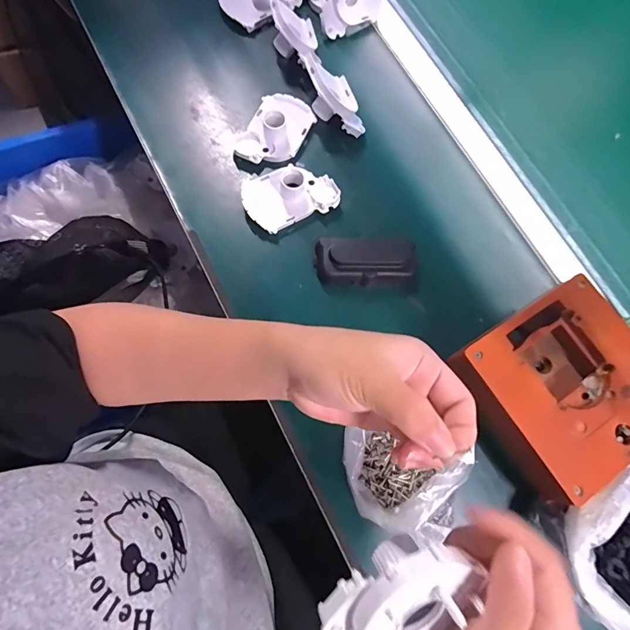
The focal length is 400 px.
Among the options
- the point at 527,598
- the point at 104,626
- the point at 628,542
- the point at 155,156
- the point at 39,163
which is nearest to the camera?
the point at 527,598

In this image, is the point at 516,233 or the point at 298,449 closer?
the point at 298,449

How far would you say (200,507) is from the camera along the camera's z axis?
357 mm

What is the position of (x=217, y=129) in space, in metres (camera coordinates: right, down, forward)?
(-0.116, -0.219, 0.473)

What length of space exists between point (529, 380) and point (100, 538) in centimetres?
34.0

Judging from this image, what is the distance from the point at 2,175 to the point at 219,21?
0.417 meters

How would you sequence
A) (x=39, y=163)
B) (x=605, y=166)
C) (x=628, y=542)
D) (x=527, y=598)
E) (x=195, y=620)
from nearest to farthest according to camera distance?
(x=527, y=598) < (x=195, y=620) < (x=628, y=542) < (x=605, y=166) < (x=39, y=163)

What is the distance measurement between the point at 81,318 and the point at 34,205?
1.455 feet

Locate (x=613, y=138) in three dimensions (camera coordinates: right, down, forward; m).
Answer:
(0.390, -0.230, 0.523)

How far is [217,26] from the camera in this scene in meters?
0.510

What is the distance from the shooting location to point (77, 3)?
496 millimetres

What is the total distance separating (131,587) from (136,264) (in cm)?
44.6

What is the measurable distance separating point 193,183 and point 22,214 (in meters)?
0.351

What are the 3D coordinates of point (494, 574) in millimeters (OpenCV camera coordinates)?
(87, 125, 193)

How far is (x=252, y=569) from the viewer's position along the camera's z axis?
0.369 m

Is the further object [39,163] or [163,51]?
[39,163]

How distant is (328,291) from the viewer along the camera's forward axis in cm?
42.3

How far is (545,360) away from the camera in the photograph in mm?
390

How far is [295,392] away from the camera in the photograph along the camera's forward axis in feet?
0.776

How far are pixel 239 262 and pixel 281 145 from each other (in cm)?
14.8

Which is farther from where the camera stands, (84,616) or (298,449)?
(298,449)

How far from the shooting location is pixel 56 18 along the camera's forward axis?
95.5cm

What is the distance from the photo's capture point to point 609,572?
1.190ft
